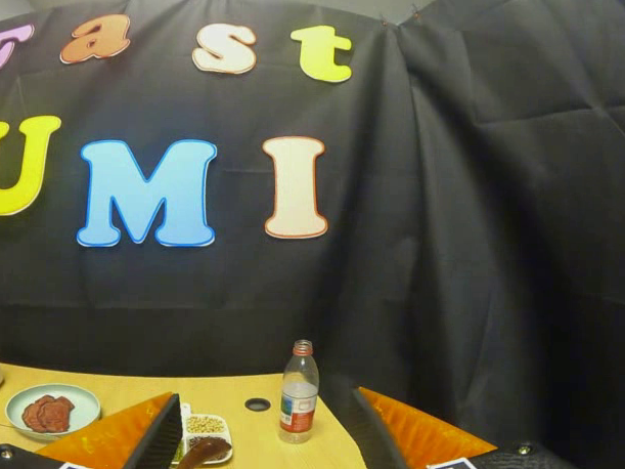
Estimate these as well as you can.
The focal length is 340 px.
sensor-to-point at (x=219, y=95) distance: 782 mm.
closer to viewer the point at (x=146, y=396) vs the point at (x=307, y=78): The point at (x=146, y=396).
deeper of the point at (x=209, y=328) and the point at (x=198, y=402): The point at (x=209, y=328).
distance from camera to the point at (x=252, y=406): 553 mm.
